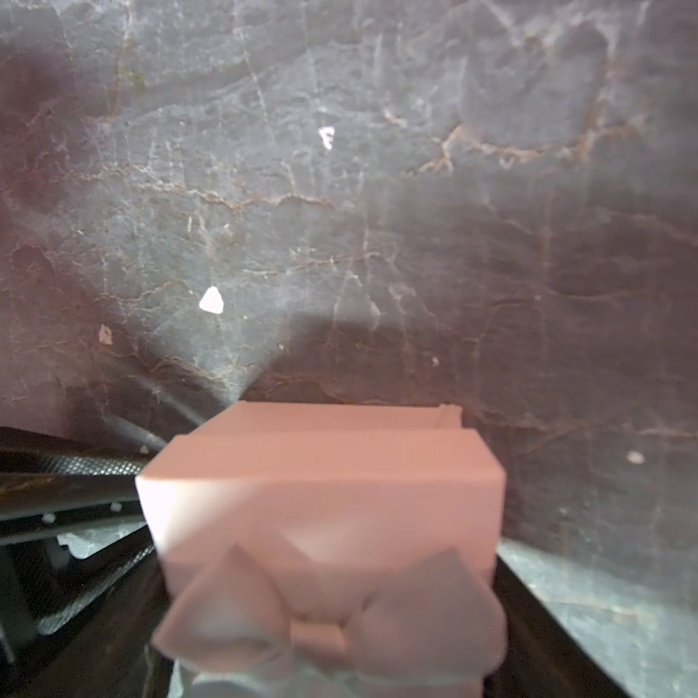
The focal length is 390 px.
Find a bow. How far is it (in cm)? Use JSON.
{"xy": [262, 662], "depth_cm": 7.2}
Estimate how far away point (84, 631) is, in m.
0.07
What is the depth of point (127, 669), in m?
0.07
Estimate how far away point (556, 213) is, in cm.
9.7
